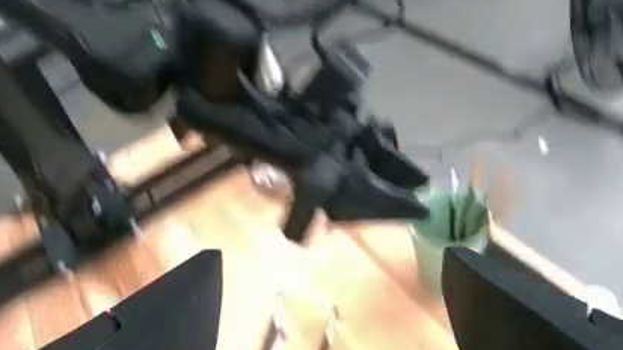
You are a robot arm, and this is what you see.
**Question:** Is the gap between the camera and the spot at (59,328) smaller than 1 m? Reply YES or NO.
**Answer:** YES.

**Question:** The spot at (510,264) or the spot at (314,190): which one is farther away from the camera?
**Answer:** Between the spot at (510,264) and the spot at (314,190), the more distant from the lens is the spot at (510,264).

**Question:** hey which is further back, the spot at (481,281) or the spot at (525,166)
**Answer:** As for the spot at (481,281) and the spot at (525,166), the farther away is the spot at (525,166).

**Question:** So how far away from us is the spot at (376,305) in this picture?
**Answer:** The spot at (376,305) lies at roughly 0.55 m from the camera.

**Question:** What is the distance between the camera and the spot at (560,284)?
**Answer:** From the lens, the spot at (560,284) is about 0.52 m away.

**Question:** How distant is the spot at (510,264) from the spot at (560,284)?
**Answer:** Straight-line distance, the spot at (560,284) to the spot at (510,264): 0.05 m.

